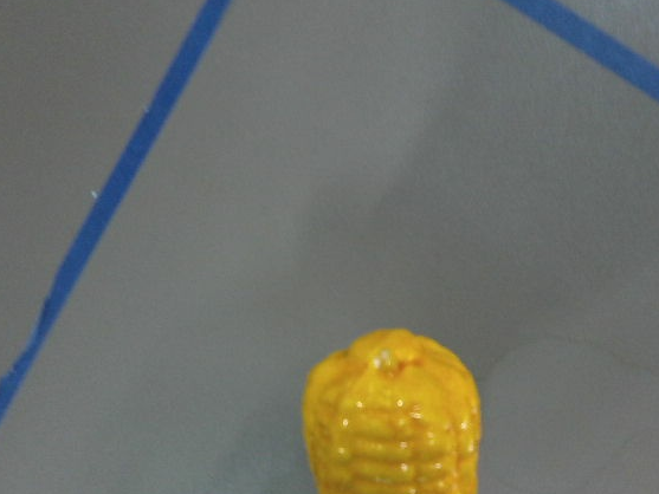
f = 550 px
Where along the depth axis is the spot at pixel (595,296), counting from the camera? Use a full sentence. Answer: In this image, the depth of the spot at pixel (595,296) is roughly 22.0 cm.
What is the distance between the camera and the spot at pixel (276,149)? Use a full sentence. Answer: Along the camera's viewing axis, the spot at pixel (276,149) is 23.5 cm out.
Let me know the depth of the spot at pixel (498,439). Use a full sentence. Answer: The distance from the camera to the spot at pixel (498,439) is 22.9 cm.
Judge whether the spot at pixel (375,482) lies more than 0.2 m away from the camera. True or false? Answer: False.
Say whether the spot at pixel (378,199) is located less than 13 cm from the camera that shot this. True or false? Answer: False.
